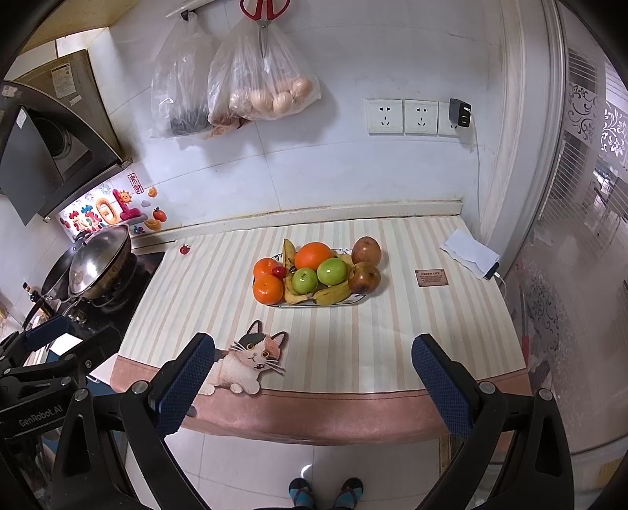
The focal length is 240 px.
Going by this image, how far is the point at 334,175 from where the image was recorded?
1.942 ft

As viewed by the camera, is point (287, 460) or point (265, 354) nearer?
point (265, 354)

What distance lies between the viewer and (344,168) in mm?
575

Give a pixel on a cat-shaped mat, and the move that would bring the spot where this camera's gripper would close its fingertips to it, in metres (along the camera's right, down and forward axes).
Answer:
(247, 363), offset (-0.125, 0.150, 0.301)

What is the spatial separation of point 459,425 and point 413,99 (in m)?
0.583

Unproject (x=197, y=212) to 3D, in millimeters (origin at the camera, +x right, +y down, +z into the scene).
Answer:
(-364, -173, 698)

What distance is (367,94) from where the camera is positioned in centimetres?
42.2

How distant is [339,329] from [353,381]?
0.108 m

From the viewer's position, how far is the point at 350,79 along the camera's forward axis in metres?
0.397

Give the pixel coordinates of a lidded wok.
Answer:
(98, 259)

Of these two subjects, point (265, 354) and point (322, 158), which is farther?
point (322, 158)

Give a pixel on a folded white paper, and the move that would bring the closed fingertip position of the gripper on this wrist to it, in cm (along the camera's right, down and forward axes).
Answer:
(469, 253), offset (37.9, -6.7, 36.9)

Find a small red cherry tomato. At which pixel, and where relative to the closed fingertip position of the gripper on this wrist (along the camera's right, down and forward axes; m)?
[279,271], offset (-0.070, -0.026, 0.372)

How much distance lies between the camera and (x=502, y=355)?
13.34 inches

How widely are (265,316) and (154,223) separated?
0.588 metres

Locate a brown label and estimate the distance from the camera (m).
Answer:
[432,277], 0.495 m

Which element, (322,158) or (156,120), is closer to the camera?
(156,120)

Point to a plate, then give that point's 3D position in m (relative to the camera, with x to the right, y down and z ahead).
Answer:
[355, 300], at (0.085, 0.067, 0.471)

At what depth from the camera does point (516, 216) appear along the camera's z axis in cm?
44.8

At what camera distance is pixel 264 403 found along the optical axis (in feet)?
1.225

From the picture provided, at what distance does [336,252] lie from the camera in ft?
1.837

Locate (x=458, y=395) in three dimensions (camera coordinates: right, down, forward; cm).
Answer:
(5.4, 4.7, 6.8)

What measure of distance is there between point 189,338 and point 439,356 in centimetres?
53.7
